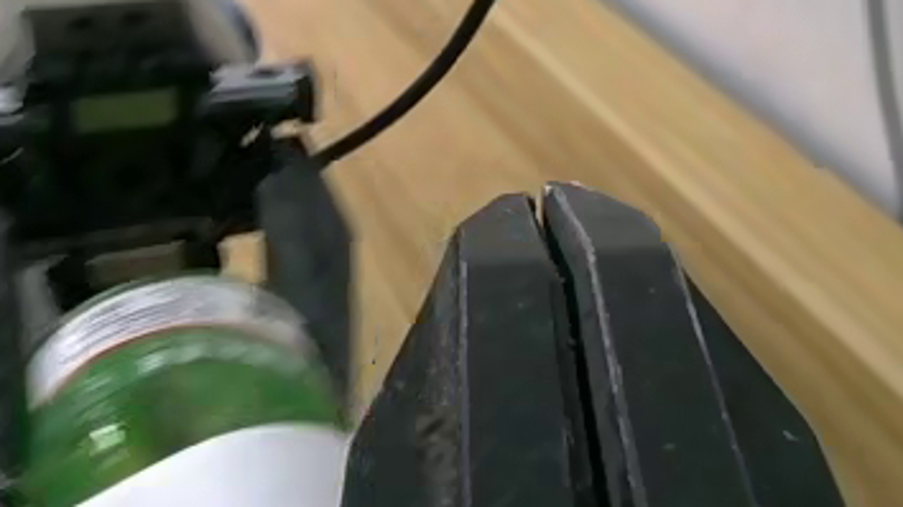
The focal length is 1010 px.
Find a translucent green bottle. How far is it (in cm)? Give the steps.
Location: (159, 368)
Edge pixels: (29, 421), (304, 334)
Span in the image = sqrt((304 - 29)^2 + (421 - 334)^2) = 288 px
Physical span ≈ 4.0 cm
Depth = focal length * physical span / span in the image = 1010 * 4.0 / 288 = 14.0 cm
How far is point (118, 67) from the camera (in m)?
0.194
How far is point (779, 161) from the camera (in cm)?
45.3
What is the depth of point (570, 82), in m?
0.534
